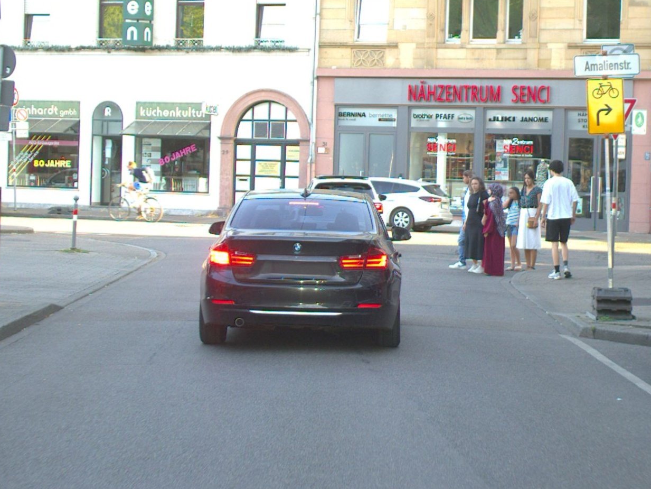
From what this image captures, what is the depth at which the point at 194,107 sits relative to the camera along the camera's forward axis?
189 ft

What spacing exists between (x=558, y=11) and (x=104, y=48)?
15.2 meters

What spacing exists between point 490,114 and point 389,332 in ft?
127

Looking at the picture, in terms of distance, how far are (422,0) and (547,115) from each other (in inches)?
205

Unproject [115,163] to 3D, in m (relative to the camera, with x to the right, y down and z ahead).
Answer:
(-6.83, -2.61, 59.16)

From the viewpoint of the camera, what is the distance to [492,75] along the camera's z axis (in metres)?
53.3

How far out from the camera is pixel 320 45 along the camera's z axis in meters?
55.7

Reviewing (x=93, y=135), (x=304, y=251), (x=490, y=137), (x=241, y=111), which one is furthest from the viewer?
(x=93, y=135)

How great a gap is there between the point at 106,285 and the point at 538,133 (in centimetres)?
3394

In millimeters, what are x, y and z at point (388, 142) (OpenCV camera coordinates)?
(1922, -3053, 54859)

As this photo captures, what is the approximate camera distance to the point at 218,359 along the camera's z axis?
15.2 m

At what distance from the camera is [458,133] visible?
54070 mm

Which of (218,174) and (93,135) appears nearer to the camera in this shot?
(218,174)

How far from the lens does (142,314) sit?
20.0 metres

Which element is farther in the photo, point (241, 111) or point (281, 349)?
point (241, 111)

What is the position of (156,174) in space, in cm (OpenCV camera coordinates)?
(-464, -191, 4983)

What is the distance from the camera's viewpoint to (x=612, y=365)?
52.4ft

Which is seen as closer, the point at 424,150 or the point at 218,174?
the point at 424,150

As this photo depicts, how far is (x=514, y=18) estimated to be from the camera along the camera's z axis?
59.0 meters

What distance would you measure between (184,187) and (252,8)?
255 inches

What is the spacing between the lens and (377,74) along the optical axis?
179 feet

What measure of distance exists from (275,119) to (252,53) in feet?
7.16

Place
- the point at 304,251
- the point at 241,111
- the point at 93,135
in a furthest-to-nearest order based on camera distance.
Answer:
the point at 93,135, the point at 241,111, the point at 304,251
